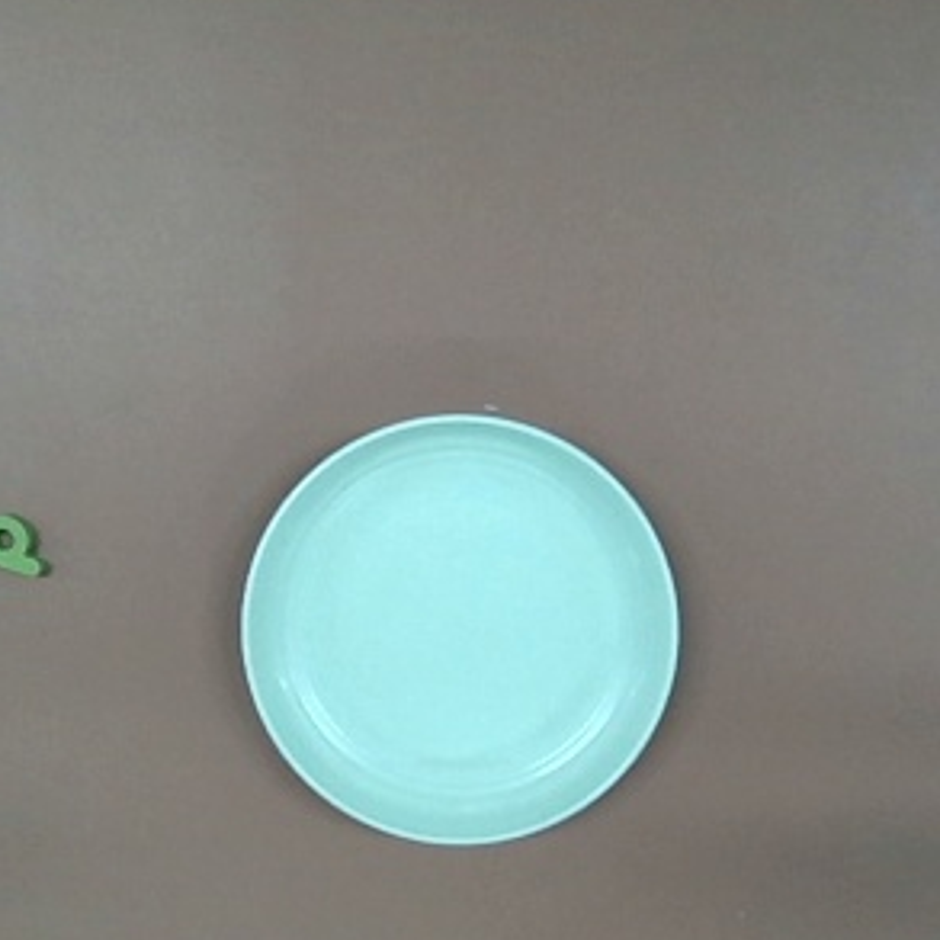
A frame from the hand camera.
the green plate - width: 19.8 cm.
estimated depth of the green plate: 58.4 cm.
